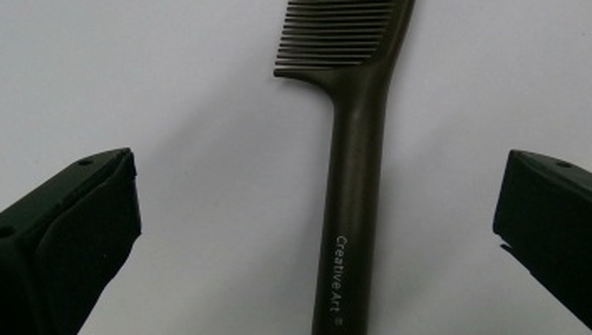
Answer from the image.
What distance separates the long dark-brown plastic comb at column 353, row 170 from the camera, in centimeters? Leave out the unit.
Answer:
13.2
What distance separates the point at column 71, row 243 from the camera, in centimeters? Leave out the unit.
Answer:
6.6
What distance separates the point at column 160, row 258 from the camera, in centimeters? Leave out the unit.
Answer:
15.5
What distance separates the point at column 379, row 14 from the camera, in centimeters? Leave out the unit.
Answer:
14.1
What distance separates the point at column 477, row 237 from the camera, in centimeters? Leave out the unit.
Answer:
13.3
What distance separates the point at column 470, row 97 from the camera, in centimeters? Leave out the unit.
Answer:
13.7
